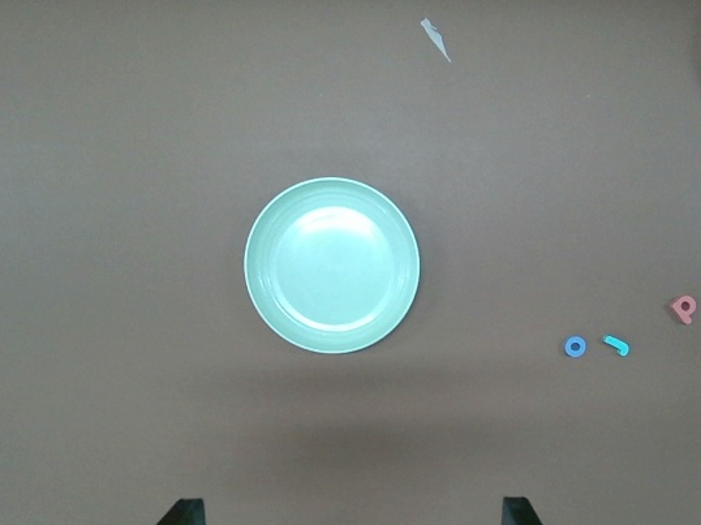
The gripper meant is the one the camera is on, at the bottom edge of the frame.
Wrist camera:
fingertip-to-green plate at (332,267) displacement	5.3 centimetres to the left, 8.4 centimetres up and 43.2 centimetres forward.
